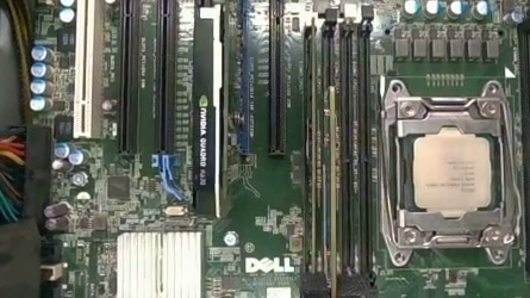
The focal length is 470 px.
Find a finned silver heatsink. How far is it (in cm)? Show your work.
Pixel: (157, 265)
Edge pixels: (117, 274), (201, 274)
Apparent size = 201 - 117 = 84 px
Real size ~ 4.4 cm
Depth = focal length * real size / apparent size = 470 * 4.4 / 84 = 24.6 cm
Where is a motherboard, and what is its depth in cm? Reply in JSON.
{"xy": [328, 94], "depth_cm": 25.9}
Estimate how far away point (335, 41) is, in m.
0.264
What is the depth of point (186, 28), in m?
0.264
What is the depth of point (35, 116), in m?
0.254
